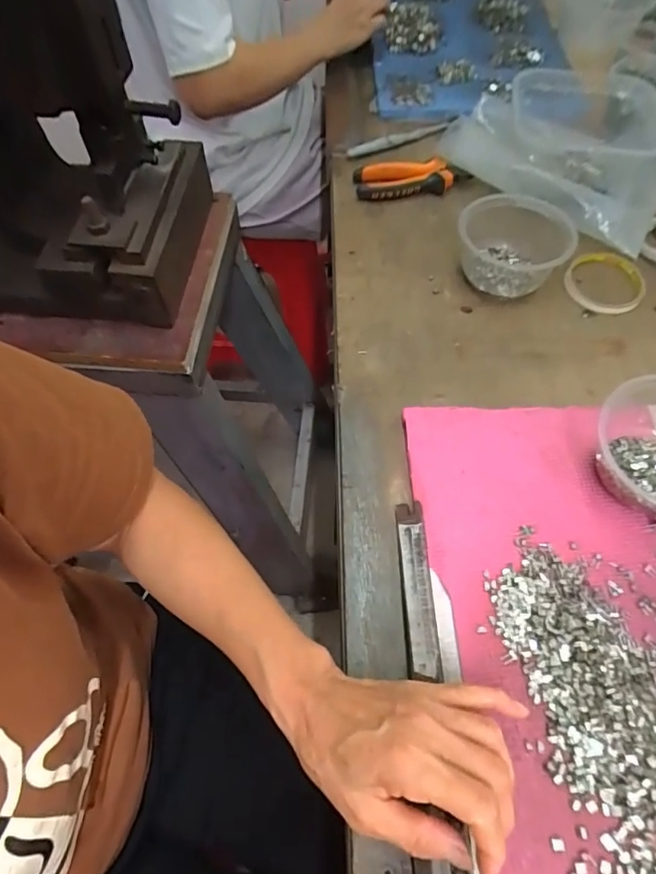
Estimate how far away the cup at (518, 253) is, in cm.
54.4
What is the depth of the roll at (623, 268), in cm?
55.3
